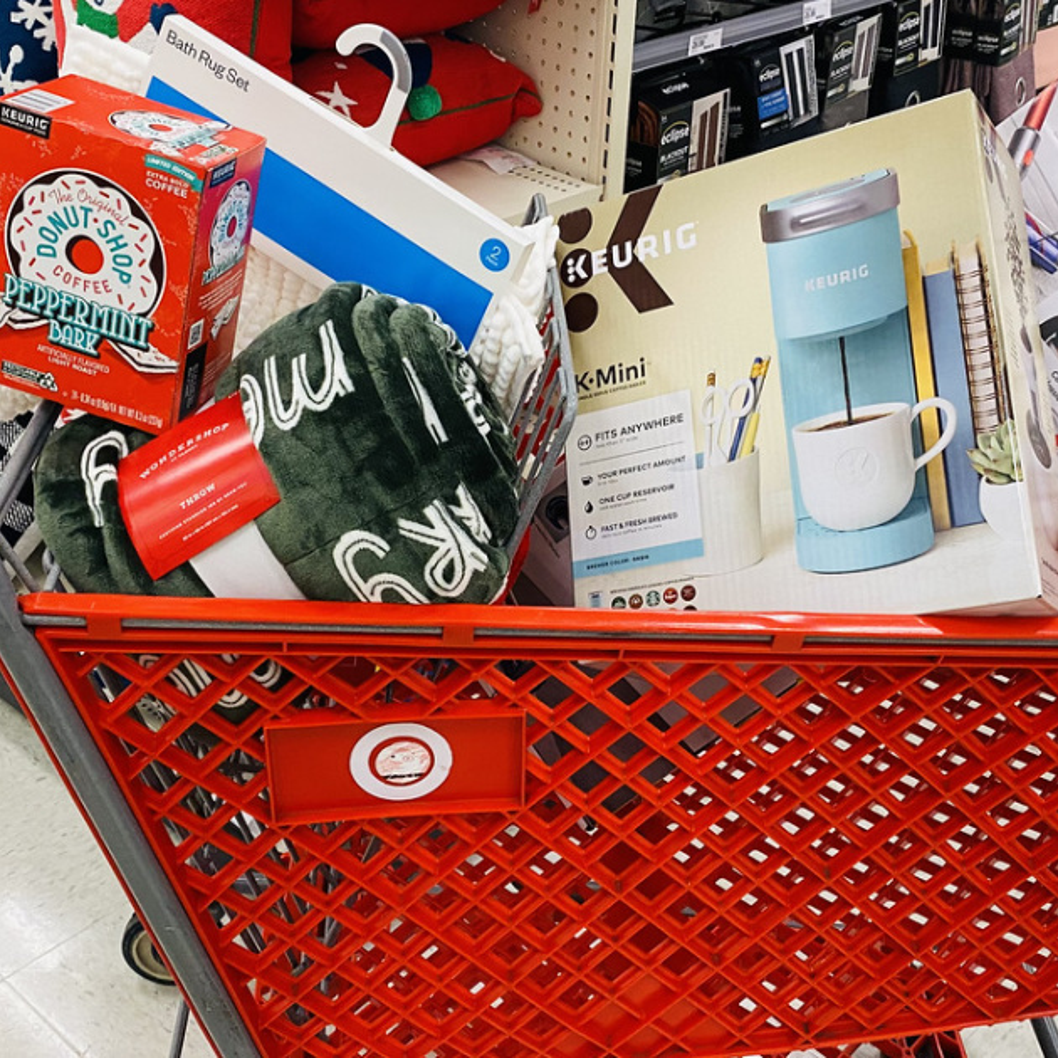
depth reading for the red pillow on shelf at pixel (437, 94) (meters) = 2.48
